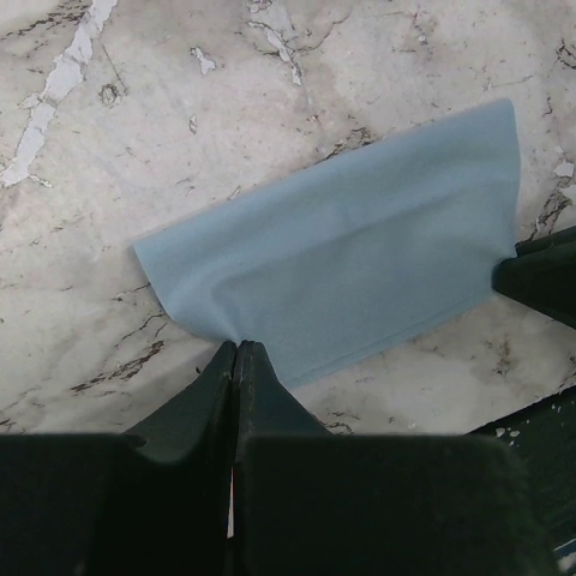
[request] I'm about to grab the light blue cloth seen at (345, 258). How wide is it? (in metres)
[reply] Around 0.067 metres across.
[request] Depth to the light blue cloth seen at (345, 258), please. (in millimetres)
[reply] Estimated at 156 millimetres.
